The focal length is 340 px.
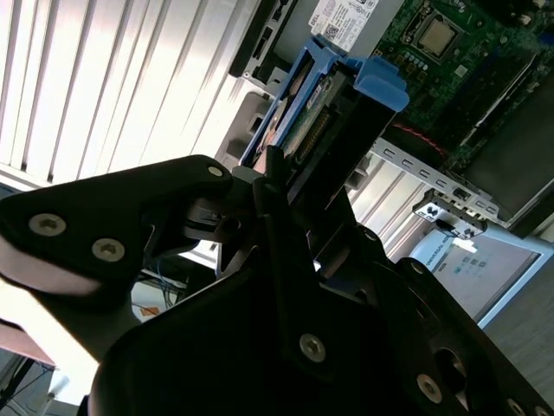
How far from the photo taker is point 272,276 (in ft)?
0.259

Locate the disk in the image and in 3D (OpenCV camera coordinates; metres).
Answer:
(322, 107), at (0.018, -0.038, 0.134)

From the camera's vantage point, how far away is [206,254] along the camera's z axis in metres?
0.608

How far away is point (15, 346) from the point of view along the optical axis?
0.080m

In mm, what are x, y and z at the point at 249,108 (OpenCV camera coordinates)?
(-36, -134, 471)

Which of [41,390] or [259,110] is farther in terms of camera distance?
[41,390]

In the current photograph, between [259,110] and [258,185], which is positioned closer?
[258,185]

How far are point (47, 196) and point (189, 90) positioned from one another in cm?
42.6

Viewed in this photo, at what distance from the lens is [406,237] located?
0.587 m

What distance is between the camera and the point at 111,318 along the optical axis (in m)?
0.069

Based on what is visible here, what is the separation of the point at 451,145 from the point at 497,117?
10.5 cm

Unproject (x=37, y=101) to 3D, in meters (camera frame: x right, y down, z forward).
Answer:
(-0.333, -0.145, 0.473)

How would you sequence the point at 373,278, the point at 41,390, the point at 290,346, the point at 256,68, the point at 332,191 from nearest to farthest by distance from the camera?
the point at 290,346
the point at 373,278
the point at 332,191
the point at 256,68
the point at 41,390

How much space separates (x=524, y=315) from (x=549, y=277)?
289mm

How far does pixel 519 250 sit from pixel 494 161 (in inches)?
8.32

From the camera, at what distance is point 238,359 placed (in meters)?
0.064

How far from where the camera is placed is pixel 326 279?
0.124 metres

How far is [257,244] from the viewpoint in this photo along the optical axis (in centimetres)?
9.4
